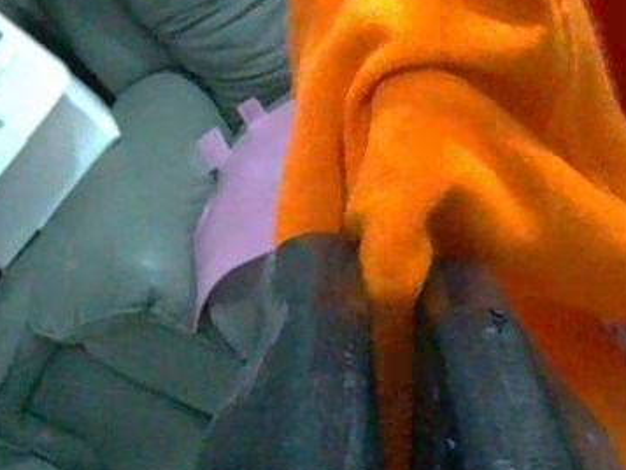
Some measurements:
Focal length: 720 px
From pixel x=397, y=237, how far is pixel x=172, y=158 (centimetres)? 96.9
Please tell me the depth of pixel x=547, y=62 as seen from the camera. Report lengths in centimetres. 9.2
Determine whether pixel x=533, y=16 or pixel x=172, y=158 is closer to the camera. pixel x=533, y=16
What's the range from the camera to pixel x=55, y=193 (centimetres)? 104.0
distance from pixel x=55, y=193 to pixel x=533, y=16 (centimetres)? 103.1
Compute the depth of pixel x=246, y=14 in camera coordinates. Report lengths in centimetres. 104.2
the depth at pixel x=237, y=46 (centimetres)? 106.8
